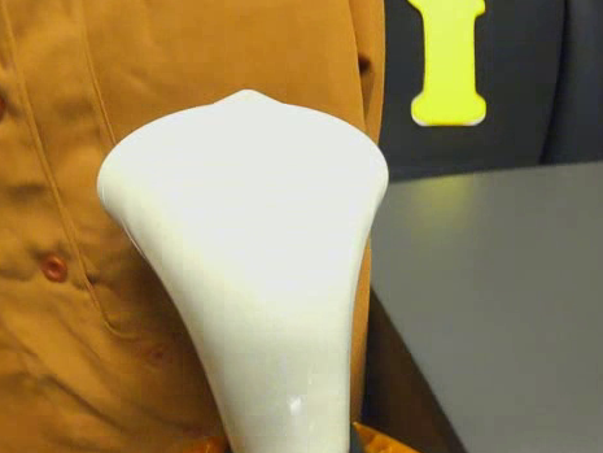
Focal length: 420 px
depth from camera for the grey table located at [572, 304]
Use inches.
8.5
